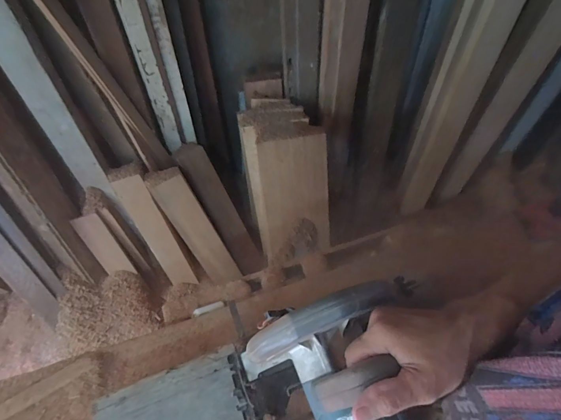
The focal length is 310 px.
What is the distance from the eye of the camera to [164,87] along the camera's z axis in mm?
807

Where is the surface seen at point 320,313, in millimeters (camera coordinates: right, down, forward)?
(44, 113, 339)

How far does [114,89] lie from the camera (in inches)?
28.60

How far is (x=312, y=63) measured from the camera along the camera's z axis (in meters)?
0.924

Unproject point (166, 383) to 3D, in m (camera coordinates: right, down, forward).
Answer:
(-0.163, 0.248, 0.442)

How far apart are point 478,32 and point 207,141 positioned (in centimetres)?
100.5

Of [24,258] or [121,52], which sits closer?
[121,52]

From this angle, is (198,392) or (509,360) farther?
(198,392)

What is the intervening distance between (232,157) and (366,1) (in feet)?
2.140

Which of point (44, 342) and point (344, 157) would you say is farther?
point (344, 157)

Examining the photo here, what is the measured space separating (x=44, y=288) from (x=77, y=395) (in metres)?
0.552

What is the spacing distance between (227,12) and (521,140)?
1.538 meters

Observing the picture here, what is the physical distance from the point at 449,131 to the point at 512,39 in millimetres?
389

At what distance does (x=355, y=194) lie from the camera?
61.29 inches

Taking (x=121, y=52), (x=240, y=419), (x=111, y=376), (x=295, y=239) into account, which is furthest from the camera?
(x=295, y=239)

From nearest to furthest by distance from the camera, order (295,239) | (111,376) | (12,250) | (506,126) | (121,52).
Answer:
(111,376) → (121,52) → (12,250) → (295,239) → (506,126)

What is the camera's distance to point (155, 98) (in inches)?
32.41

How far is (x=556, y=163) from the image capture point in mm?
1659

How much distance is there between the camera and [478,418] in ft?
0.875

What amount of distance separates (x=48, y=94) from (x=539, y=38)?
1569 millimetres

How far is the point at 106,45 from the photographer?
69.6 centimetres

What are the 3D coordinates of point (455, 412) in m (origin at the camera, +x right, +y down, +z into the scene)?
(0.163, 0.189, 0.288)

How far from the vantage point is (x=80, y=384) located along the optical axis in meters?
0.492
